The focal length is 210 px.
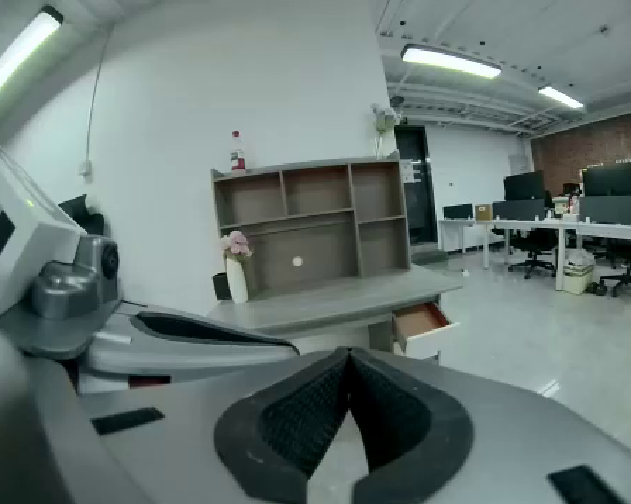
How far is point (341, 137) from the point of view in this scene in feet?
3.397

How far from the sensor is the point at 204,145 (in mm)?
1035

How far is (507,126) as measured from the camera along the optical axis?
10.105 ft

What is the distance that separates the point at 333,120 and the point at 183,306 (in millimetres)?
1321

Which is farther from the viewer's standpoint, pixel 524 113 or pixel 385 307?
pixel 524 113

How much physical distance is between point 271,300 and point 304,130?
86.7 cm

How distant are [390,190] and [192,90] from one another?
129.6 centimetres

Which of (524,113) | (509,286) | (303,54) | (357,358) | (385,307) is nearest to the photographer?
(357,358)

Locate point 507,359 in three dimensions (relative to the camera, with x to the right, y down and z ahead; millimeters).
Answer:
(1234, 739, 974)

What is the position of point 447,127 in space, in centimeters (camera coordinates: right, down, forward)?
(268.5, -264.0, 350.1)

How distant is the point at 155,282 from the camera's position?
1.119 metres

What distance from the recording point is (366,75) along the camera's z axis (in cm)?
98.5

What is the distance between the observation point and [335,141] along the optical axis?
103.9cm

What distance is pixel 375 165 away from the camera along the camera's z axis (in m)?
0.999

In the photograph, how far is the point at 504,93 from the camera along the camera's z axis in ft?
7.127

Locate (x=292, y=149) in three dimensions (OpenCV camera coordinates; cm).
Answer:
(-13.1, -52.9, 104.6)

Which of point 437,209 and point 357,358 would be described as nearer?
point 357,358

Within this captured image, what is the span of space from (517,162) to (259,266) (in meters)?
6.002

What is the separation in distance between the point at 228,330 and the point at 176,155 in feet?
4.304

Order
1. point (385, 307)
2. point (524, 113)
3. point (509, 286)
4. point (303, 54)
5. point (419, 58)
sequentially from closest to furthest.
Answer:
1. point (385, 307)
2. point (303, 54)
3. point (419, 58)
4. point (509, 286)
5. point (524, 113)

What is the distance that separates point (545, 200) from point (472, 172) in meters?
2.488

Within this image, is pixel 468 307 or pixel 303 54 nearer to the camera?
pixel 303 54

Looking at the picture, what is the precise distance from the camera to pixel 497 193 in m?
3.600
